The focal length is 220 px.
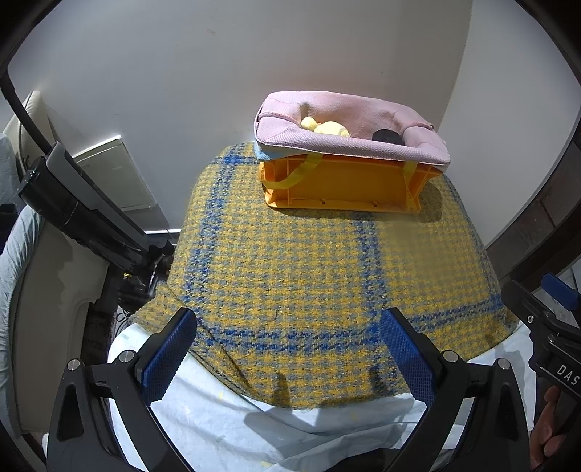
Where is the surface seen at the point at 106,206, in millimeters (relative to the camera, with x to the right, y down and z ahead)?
(-549, -108, 496)

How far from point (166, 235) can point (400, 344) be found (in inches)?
42.26

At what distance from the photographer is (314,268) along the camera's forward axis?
0.320 m

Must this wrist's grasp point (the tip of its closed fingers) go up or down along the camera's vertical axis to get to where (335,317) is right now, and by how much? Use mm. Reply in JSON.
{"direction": "down", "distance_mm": 64}

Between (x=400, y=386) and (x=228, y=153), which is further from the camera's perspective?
(x=228, y=153)

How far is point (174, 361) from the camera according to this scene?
3.03 inches

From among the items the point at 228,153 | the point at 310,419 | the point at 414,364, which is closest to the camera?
the point at 414,364

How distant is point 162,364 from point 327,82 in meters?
0.536

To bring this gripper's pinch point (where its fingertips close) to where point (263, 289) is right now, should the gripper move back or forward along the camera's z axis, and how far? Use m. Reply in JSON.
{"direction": "forward", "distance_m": 0.169}

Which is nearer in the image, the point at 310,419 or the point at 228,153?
the point at 310,419

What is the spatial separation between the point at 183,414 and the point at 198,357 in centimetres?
8.0

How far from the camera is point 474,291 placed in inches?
10.77

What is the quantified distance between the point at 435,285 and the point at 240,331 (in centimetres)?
29.4

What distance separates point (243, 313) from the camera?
0.280 meters

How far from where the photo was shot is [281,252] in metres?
0.332

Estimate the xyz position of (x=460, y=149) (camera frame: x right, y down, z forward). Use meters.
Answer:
(0.397, -0.215, 0.370)

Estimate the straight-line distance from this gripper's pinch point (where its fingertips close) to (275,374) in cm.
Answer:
16.4

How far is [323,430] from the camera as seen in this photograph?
7.71 inches

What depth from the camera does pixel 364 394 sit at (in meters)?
0.220

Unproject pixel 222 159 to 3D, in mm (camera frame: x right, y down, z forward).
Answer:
(-147, -183, 453)

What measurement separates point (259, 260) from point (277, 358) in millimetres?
141

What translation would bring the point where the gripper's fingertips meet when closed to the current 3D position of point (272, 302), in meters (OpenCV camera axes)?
(-0.022, 0.045, 0.160)

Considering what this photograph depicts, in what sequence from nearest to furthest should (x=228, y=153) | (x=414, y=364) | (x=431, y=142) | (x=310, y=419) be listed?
(x=414, y=364) < (x=310, y=419) < (x=431, y=142) < (x=228, y=153)

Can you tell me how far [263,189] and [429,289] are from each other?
328 millimetres

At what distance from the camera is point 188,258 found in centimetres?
31.7

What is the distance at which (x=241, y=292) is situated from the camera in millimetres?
295

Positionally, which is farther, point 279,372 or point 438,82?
point 438,82
